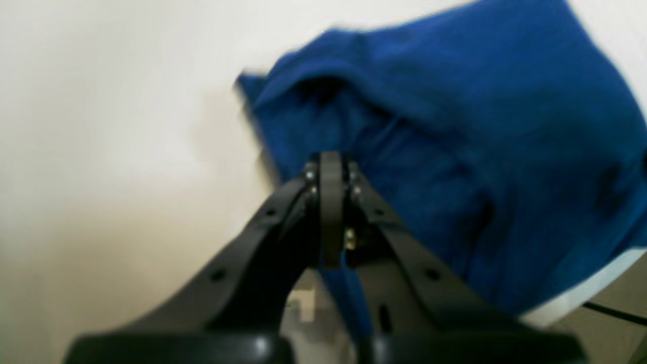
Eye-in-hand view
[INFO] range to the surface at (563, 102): 0.178m
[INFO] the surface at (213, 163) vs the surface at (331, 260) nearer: the surface at (331, 260)
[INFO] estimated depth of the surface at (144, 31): 0.182m
